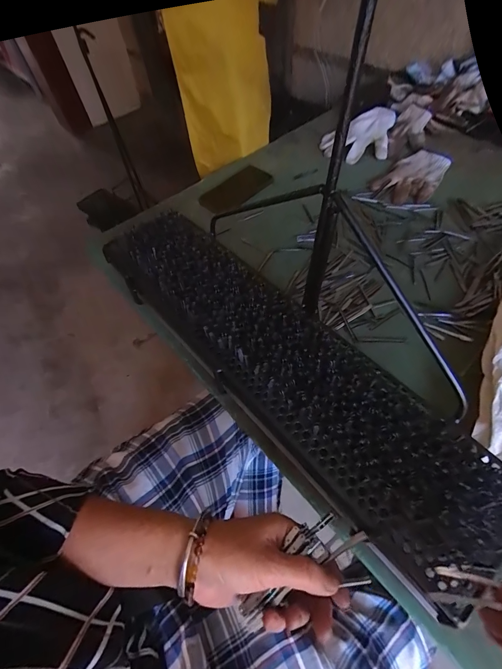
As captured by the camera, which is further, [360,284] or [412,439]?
[360,284]

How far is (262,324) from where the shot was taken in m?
0.388

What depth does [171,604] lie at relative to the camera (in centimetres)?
30.3

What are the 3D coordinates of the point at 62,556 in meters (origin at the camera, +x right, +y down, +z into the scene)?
(-0.149, 0.176, 0.251)

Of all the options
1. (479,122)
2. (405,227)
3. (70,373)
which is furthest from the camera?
(70,373)

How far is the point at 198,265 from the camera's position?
455mm

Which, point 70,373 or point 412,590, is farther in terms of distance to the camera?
point 70,373

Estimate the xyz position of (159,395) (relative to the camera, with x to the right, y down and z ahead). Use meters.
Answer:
(-0.315, 0.211, 1.086)

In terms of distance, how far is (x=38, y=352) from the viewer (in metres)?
1.264

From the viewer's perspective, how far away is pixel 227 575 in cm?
23.2

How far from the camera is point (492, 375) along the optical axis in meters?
0.382

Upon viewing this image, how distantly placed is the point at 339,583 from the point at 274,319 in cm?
26.2

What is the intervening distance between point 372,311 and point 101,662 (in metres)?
0.477

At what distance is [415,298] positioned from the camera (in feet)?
1.657

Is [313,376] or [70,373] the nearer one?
[313,376]

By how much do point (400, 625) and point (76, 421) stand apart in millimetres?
1081

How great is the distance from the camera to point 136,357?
1.208 meters

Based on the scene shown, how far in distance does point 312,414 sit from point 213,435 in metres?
0.196

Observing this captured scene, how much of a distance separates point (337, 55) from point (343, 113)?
2.665 ft

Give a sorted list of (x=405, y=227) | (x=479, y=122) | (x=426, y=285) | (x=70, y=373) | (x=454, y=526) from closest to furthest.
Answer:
1. (x=454, y=526)
2. (x=426, y=285)
3. (x=405, y=227)
4. (x=479, y=122)
5. (x=70, y=373)

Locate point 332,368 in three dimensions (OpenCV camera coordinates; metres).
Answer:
(0.090, 0.037, 0.351)

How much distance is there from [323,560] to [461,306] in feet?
1.373

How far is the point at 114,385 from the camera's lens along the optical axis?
1.152 metres
